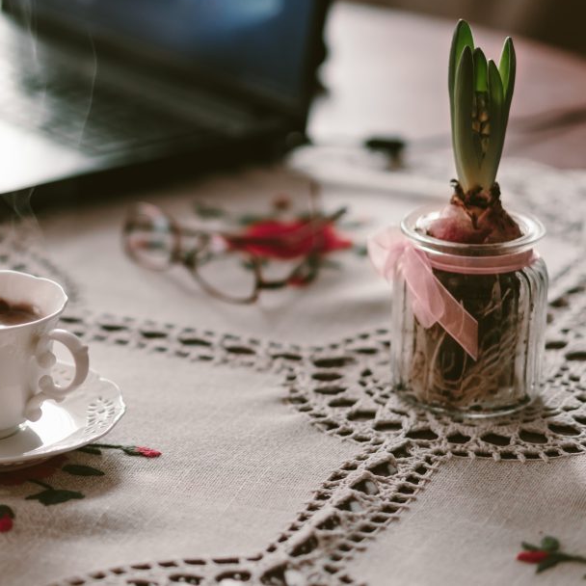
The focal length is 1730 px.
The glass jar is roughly 66 mm across.
